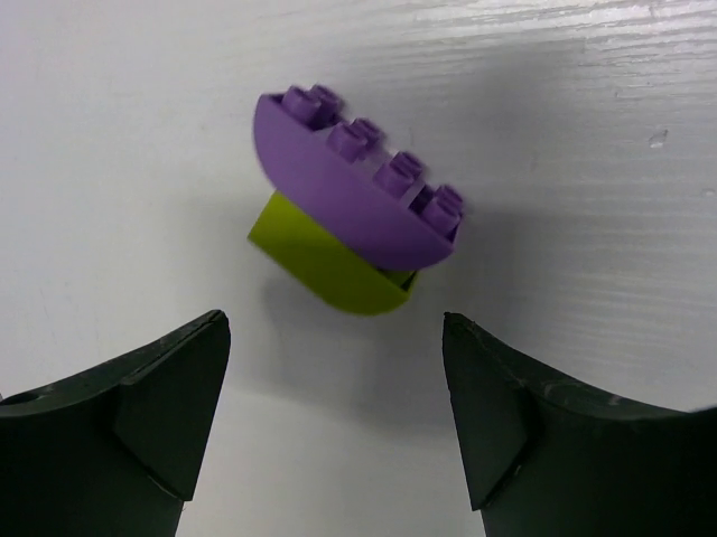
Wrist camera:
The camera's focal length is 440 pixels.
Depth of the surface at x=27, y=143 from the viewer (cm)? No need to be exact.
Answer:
18 cm
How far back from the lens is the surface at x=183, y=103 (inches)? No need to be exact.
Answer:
6 in
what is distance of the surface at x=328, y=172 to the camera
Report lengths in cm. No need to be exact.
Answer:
11 cm
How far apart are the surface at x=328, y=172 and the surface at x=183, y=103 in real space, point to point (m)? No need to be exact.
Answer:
0.07 m
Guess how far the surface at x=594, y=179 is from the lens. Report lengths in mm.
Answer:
121 mm
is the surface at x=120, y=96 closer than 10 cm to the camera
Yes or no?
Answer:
No
